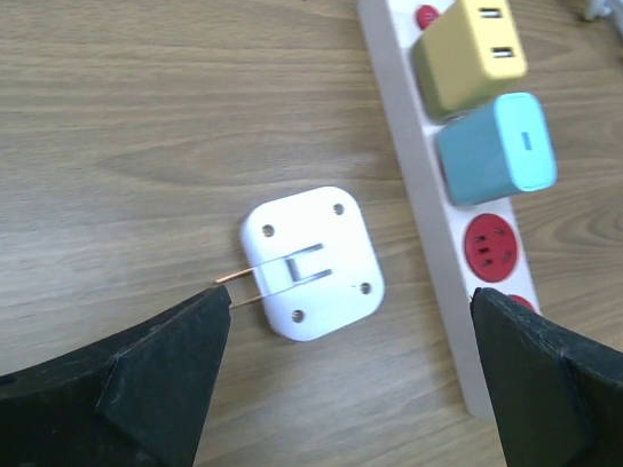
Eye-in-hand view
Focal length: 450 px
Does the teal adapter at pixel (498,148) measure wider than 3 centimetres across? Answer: yes
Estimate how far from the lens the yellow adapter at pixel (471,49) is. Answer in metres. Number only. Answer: 0.188
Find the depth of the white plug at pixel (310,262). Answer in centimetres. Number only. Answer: 20.3
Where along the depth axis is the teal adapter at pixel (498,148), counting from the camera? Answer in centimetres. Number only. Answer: 18.8
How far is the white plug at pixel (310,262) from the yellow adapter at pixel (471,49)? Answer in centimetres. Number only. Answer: 11.5
